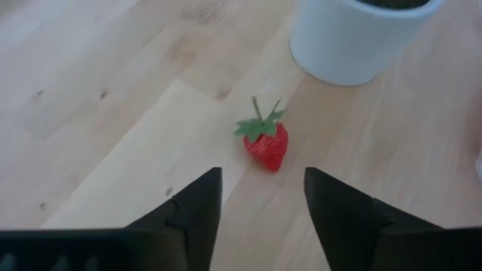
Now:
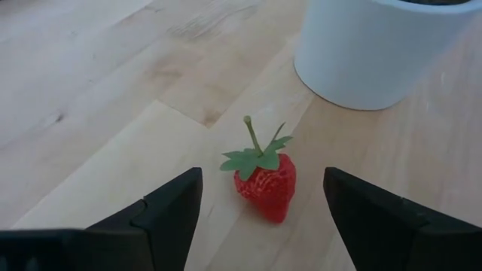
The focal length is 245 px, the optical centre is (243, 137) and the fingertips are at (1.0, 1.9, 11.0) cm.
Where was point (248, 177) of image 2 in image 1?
[255, 140]
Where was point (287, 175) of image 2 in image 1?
[282, 139]
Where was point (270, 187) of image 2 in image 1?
[270, 147]
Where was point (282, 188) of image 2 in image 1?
[278, 148]
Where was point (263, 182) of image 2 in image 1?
[265, 143]
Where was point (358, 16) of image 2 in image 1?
[339, 16]
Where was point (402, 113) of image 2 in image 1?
[375, 88]
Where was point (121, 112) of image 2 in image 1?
[150, 90]
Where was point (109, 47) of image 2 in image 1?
[131, 31]
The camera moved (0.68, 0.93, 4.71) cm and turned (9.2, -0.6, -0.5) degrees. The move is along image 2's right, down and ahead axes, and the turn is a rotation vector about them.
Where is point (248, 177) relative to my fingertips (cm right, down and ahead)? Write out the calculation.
In image 1: (255, 140)
Lens distortion: small, but the parallax is too slight for a reliable depth
Depth ≈ 11.3 cm
Right of the camera = (x - centre x) * depth / focal length = (248 - 243) * 11.3 / 245 = 0.2 cm
Down from the camera = (y - centre y) * depth / focal length = (177 - 137) * 11.3 / 245 = 1.8 cm
From the fingertips = (right, down, depth) - fingertips = (0.2, 1.8, 11.3) - (1.0, 1.9, 11.0) = (-0.8, -0.1, 0.3) cm
Is that point where the fingertips would close? yes
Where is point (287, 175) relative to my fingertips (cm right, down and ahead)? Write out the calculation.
In image 1: (282, 139)
Lens distortion: small
With the camera's turn undone = (282, 139) rotated by (-9.2, 0.6, 0.5) degrees = (285, 179)
Disparity in y = 179 - 175 = 4 px, too small to triangulate
Depth ≈ 12.0 cm
Right of the camera = (x - centre x) * depth / focal length = (287 - 243) * 12.0 / 245 = 2.2 cm
Down from the camera = (y - centre y) * depth / focal length = (175 - 137) * 12.0 / 245 = 1.9 cm
From the fingertips = (right, down, depth) - fingertips = (2.2, 1.9, 12.0) - (1.0, 1.9, 11.0) = (1.2, 0.0, 1.0) cm
Is that point where the fingertips would close? maybe
